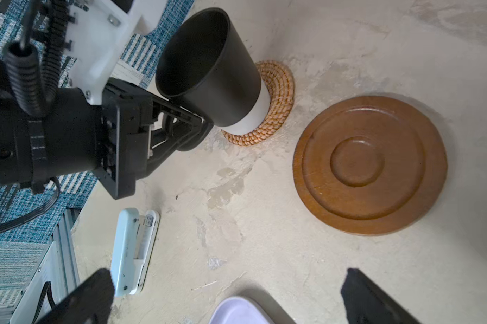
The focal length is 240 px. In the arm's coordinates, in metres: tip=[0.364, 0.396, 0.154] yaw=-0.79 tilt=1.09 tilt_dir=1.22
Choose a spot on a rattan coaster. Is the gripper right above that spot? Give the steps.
Rattan coaster: pixel (278, 98)
Where the gripper would land: (330, 280)
Offset right in the picture ≈ -0.021 m
Offset up in the picture ≈ 0.172 m
Picture right, in the arm's axes = (cos(yaw), sin(yaw)) = (cos(-0.79), sin(-0.79)) = (0.704, -0.710)
Picture up, in the arm's axes = (-sin(yaw), cos(yaw)) = (0.710, 0.704)
Move = offset right * picture right + offset up * picture up = -0.021 * (0.704, -0.710) + 0.172 * (0.710, 0.704) = (0.107, 0.136) m
Goal = tip + move = (0.364, 0.396) + (0.107, 0.136) = (0.471, 0.532) m
Distance to move = sqrt(0.107^2 + 0.136^2) = 0.173 m
Lined up (within 0.02 m)? 0.173 >= 0.02, so no
